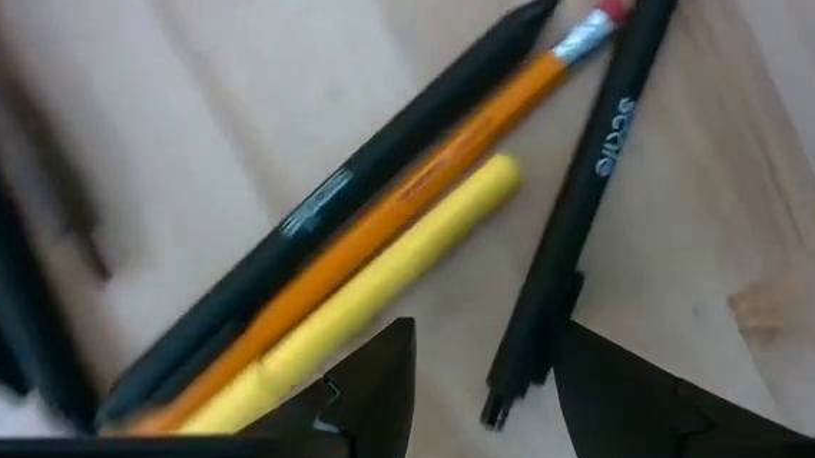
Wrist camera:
1. Scanning the picture right to left like Arabic text, which would you reach first, the black pen @ (556, 268) or the yellow marker @ (375, 288)? Answer in JSON.
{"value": "the black pen"}
2. Tallying items from right to left across the image, does the orange pencil @ (410, 196) get tallied before the black pen @ (556, 268)? Answer in JSON.
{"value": "no"}
3. Trimming the image from the bottom edge upward, which of the orange pencil @ (410, 196) or the black pen @ (556, 268) stays visible longer? Answer in JSON.
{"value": "the orange pencil"}
